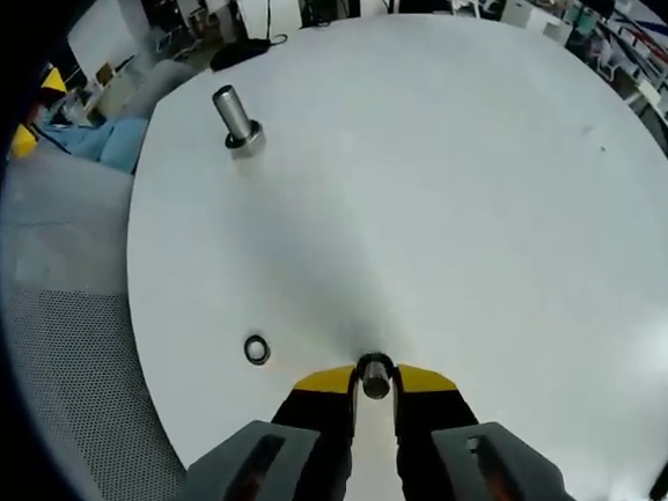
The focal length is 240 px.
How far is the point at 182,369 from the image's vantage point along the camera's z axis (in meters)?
0.142

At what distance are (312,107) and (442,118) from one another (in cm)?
12.5

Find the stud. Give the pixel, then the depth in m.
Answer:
(235, 117), 0.163 m

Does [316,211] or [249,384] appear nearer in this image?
[249,384]

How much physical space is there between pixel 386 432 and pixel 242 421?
0.304 ft

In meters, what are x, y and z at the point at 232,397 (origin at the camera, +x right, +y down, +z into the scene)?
(-0.071, 0.095, 0.131)

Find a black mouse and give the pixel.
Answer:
[244,53]

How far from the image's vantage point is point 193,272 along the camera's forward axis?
6.56 inches

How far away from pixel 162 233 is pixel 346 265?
0.574ft

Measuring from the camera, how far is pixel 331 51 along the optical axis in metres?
0.263

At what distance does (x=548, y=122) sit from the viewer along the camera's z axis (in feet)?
0.578

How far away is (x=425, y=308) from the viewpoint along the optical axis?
134 millimetres

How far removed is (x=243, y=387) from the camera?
13.3cm

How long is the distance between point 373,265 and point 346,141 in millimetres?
107

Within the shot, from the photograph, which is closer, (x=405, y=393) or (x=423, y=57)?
(x=405, y=393)

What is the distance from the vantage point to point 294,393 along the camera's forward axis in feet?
0.250

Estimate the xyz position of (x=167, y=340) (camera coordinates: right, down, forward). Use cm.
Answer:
(-13.5, 6.8, 15.1)

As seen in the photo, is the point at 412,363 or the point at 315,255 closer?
the point at 412,363

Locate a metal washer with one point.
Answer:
(375, 375)

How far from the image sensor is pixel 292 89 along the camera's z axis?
0.231m
